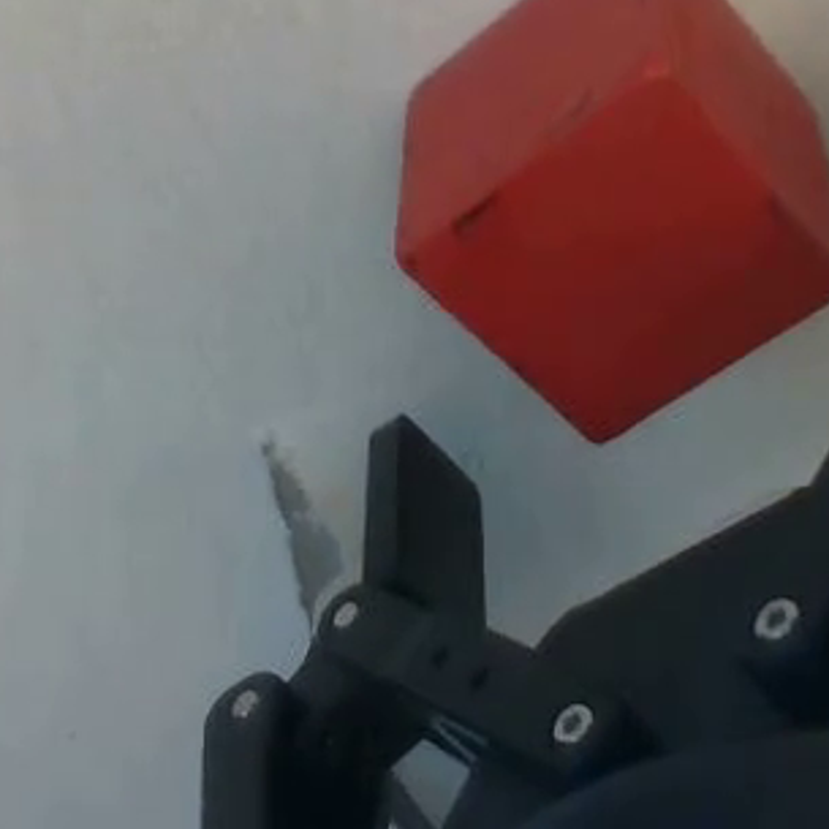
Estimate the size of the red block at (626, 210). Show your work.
Real span ≈ 6.8 cm
Edge pixels: (481, 30), (742, 355)
Apparent span = √((742 − 481)² + (355 − 30)²) = 417 px
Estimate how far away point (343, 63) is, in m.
0.272
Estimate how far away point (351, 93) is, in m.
0.276
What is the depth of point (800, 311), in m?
0.243
